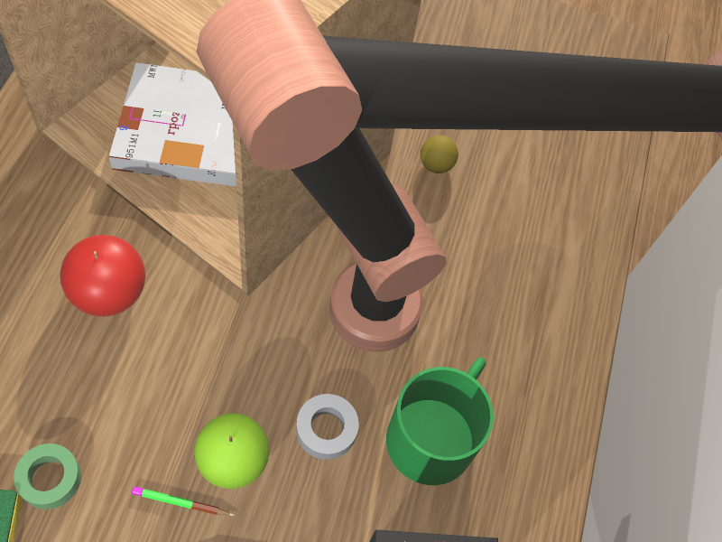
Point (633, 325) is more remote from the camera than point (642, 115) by 86.0 centimeters.
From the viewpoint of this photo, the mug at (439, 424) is 86.9 centimeters away.
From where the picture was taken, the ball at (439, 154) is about 97.7 centimeters away.
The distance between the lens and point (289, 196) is 83.8 centimeters.
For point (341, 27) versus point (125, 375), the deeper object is point (125, 375).
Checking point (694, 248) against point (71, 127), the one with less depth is point (71, 127).
